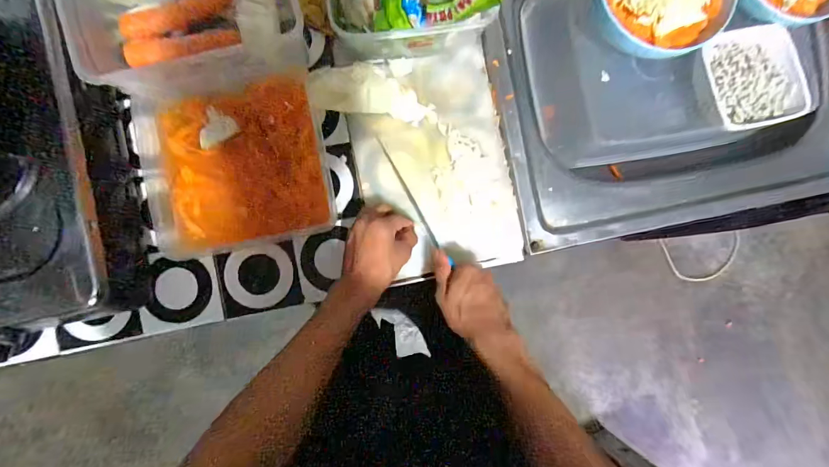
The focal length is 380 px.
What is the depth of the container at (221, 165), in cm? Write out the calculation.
Opposite edges: (146, 181), (323, 147)
Real span ≈ 22.0 cm
Apparent span = √((323 − 146)² + (181 − 147)²) = 180 px
Depth = focal length × real span ÷ apparent span = 380 × 22.0 ÷ 180 = 46.4 cm
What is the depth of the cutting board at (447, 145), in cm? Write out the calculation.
Opposite edges: (376, 61), (425, 275)
Real span ≈ 29.0 cm
Apparent span = √((425 − 376)² + (275 − 61)²) = 220 px
Depth = focal length × real span ÷ apparent span = 380 × 29.0 ÷ 220 = 50.1 cm
